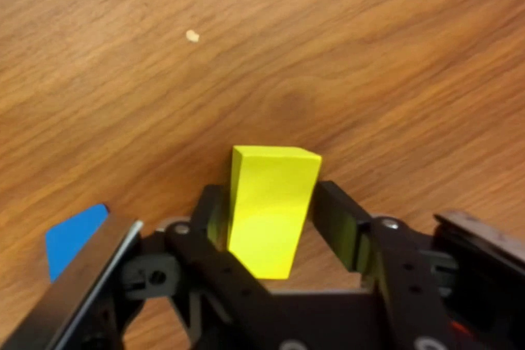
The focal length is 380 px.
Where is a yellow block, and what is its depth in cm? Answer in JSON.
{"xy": [272, 216], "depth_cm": 14.6}
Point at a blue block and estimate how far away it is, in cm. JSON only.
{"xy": [73, 236], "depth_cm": 15.3}
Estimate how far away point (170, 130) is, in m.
0.158
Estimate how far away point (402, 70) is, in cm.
16.1
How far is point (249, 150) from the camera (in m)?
0.148
